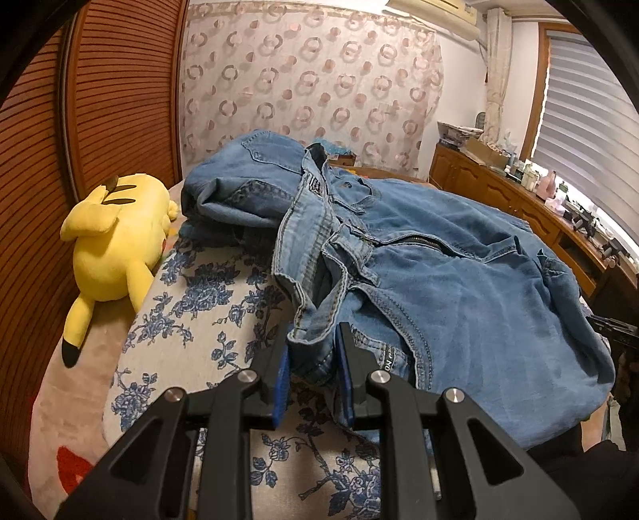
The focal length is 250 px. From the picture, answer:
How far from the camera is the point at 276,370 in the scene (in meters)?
0.078

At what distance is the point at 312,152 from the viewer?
1.276 ft

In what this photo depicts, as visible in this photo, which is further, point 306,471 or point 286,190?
point 286,190

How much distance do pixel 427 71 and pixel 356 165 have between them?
1168 millimetres

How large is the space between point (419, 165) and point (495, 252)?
2.223 m

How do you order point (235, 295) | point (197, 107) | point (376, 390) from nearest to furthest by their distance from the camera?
point (376, 390)
point (235, 295)
point (197, 107)

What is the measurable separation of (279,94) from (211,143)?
717 millimetres

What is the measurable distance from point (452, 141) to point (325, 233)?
2.303 metres

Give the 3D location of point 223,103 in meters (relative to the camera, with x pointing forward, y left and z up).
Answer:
(1.598, 0.771, 1.341)

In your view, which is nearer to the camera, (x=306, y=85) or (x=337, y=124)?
(x=306, y=85)

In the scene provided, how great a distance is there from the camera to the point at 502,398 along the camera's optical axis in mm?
132

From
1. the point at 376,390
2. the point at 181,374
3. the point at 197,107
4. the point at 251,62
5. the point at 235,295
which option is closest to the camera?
the point at 376,390

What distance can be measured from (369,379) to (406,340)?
0.103m

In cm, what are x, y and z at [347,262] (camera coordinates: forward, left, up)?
(20.1, -2.5, 0.3)

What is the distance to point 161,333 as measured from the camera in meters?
0.156

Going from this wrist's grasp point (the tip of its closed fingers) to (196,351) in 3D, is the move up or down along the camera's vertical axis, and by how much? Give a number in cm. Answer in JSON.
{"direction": "down", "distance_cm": 2.6}

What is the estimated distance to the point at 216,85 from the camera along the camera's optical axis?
58.55 inches

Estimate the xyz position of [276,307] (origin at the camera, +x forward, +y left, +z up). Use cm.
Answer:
(19.7, 3.3, -3.3)

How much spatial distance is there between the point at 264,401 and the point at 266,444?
0.078 m

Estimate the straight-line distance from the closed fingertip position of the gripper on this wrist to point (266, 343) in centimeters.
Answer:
5.6

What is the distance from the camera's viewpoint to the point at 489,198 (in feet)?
4.608

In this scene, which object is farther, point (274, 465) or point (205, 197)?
point (205, 197)

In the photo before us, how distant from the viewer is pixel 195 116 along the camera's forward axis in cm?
162.2

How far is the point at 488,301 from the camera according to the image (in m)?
0.210

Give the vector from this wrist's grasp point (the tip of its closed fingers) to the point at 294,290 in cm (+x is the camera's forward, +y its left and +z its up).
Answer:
(1.3, 1.3, 2.0)

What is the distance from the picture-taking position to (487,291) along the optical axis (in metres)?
0.223

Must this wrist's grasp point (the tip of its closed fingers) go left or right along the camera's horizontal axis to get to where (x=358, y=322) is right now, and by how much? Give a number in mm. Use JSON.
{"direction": "right", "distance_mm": 30}
